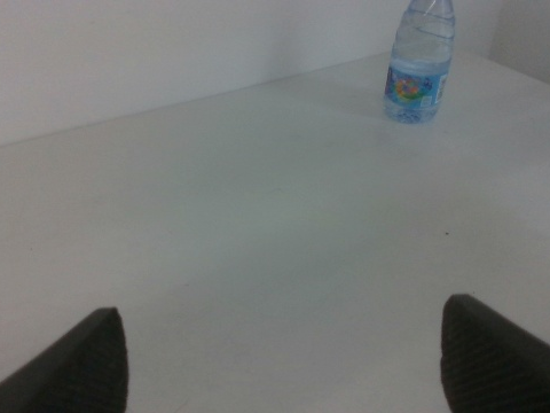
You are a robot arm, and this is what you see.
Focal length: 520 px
Is the camera closer to point x=229, y=164 than to point x=248, y=101?
Answer:
Yes.
How far is point x=330, y=334 from point x=452, y=182?
Answer:
I get 9.3 inches.
Along the viewing direction, how far away is point x=452, y=182?
Answer:
I'd say 20.3 inches.
Camera distance of point x=84, y=364?
Answer:
Depth: 3.7 inches.
Where along the depth axis is point x=16, y=133, counting from the camera?
Answer:
It's roughly 22.2 inches from the lens.
How far is point x=229, y=164 away from point x=84, y=364?
Answer:
Roughly 17.8 inches in a straight line.
Now find how far point x=383, y=332 is from point x=248, y=101.
Answer:
15.4 inches
